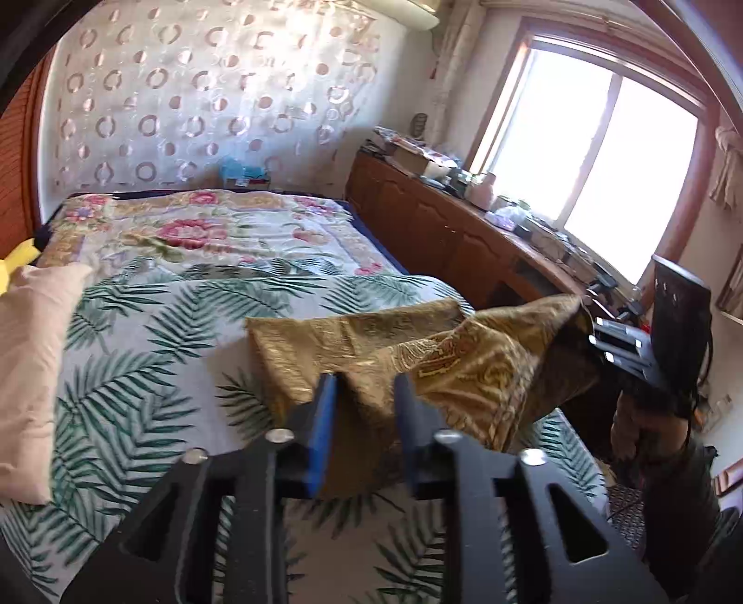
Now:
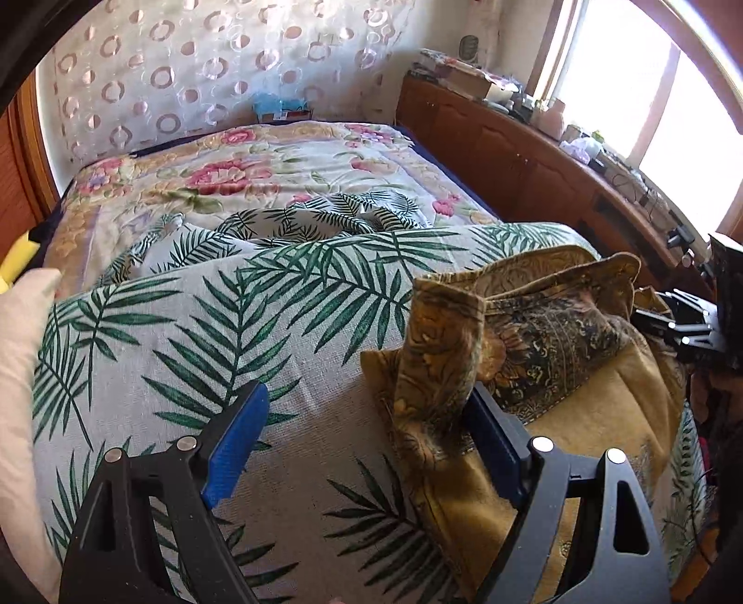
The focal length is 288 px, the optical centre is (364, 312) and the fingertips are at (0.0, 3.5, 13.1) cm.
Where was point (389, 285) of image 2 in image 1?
[271, 301]
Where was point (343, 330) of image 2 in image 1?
[243, 316]
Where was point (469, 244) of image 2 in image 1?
[329, 285]
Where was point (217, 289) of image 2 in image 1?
[186, 293]
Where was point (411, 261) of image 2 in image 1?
[287, 291]
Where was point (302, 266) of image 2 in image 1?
[229, 289]
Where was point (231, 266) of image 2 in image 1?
[194, 284]
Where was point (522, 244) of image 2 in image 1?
[375, 287]
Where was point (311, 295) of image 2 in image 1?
[231, 301]
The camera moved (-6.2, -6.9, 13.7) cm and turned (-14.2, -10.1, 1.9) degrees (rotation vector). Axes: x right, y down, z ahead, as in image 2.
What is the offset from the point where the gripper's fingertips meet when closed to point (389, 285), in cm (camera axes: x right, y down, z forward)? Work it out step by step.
Match in image 1: (271, 301)
Lens distortion: too large to triangulate
Depth ≈ 16.2 cm
Right of the camera = (x - centre x) × depth / focal length = (389 - 364) × 16.2 / 288 = 1.4 cm
Down from the camera = (y - centre y) × depth / focal length = (285 - 312) × 16.2 / 288 = -1.5 cm
From the fingertips = (right, down, depth) - fingertips = (1.4, -1.5, 16.2) - (0.0, 3.5, 13.1) = (1.4, -5.0, 3.1) cm
Between the fingers? no
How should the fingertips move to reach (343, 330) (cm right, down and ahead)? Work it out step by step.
Match in image 1: (243, 316)
Lens distortion: small
With the camera's turn undone = (243, 316) rotated by (14.2, 10.1, -1.9) degrees = (296, 248)
Shift in y = 248 - 330 = -82 px
Pixels from centre = 248 - 312 = -64 px
Depth = (focal length × move down - pixels from centre × move ahead) / shift = (288 × (-6.9) - (-64) × 13.7) / (-82) = (-1987.2 - (-876.8)) / (-82) = -1110.4 / (-82) = 13.5 cm
Right of the camera = (x - centre x) × depth / focal length = (343 - 364) × 13.5 / 288 = -1.0 cm
Down from the camera = (y - centre y) × depth / focal length = (330 - 312) × 13.5 / 288 = 0.8 cm
From the fingertips = (right, down, depth) - fingertips = (-1.0, 0.8, 13.5) - (0.0, 3.5, 13.1) = (-1.0, -2.7, 0.4) cm
Between the fingers? no
